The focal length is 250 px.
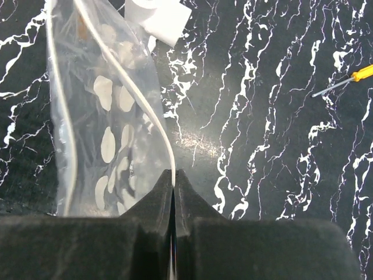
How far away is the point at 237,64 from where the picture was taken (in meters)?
0.422

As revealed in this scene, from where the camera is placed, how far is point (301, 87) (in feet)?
1.486

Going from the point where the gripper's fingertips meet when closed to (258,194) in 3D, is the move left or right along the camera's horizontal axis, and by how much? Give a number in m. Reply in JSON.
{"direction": "right", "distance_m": 0.125}

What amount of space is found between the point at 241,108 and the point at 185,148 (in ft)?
0.380

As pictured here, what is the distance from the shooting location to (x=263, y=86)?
0.432 m

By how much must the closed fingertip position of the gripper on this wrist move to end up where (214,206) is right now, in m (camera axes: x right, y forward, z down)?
(0.051, 0.245, 0.083)

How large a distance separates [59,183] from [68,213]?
1.69 inches

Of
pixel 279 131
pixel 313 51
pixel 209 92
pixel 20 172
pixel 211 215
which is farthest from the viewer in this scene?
pixel 313 51

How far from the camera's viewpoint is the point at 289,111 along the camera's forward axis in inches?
17.41

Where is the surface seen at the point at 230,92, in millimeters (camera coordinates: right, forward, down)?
(71, 415, -77)

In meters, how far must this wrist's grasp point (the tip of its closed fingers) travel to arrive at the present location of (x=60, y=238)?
0.117

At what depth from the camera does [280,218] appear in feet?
1.391

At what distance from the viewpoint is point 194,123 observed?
39.5 centimetres

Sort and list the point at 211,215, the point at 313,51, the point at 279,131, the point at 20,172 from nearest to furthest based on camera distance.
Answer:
1. the point at 211,215
2. the point at 20,172
3. the point at 279,131
4. the point at 313,51

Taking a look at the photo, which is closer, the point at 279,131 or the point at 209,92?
the point at 209,92

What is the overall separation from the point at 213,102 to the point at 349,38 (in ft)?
1.014

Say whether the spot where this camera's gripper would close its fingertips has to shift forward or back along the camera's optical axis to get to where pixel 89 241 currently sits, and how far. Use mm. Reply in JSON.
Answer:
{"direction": "back", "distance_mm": 117}

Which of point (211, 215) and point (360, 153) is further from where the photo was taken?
point (360, 153)

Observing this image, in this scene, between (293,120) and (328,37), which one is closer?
(293,120)

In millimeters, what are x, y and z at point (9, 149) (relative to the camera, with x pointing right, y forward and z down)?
(-234, 322, 13)

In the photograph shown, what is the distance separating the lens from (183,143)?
1.271 feet

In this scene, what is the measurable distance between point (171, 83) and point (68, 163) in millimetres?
190

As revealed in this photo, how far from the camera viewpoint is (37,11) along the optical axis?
34.3 cm

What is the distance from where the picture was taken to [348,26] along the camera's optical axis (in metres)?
0.491

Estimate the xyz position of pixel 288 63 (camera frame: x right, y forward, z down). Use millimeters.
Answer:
(178, 449, -134)

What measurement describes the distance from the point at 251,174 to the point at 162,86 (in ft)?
0.655

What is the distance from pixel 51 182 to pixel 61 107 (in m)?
0.103
